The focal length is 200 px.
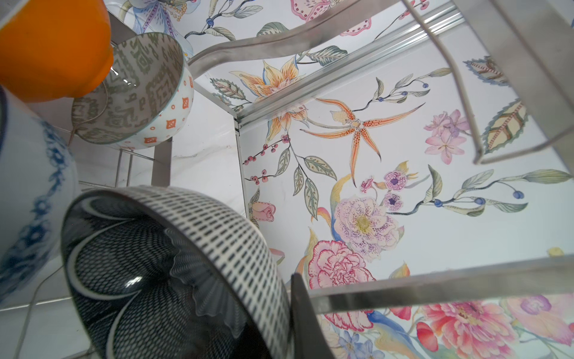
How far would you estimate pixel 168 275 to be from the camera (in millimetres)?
121

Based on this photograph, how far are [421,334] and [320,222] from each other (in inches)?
9.52

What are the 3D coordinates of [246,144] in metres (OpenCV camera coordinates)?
(-0.098, -0.075, 0.583)

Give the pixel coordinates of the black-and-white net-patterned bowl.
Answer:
[174, 279]

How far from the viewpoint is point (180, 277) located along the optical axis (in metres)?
0.12

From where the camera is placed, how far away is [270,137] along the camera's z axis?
21.79 inches

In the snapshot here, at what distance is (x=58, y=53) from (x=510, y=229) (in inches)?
21.94

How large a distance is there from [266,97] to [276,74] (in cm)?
7.2

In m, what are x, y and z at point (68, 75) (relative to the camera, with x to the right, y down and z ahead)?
(-0.140, -0.059, 0.132)

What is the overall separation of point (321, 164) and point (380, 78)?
0.22 meters

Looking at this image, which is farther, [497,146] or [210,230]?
[497,146]

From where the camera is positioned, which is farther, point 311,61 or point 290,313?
point 311,61

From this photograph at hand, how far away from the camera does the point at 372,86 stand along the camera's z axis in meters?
0.46

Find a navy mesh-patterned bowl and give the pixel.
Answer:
(155, 279)

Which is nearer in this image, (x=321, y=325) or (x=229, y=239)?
(x=229, y=239)

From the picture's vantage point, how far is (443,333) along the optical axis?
0.33m

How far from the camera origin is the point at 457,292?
0.306ft

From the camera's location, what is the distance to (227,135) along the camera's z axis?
1.513 ft

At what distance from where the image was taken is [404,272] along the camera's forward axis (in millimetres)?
366
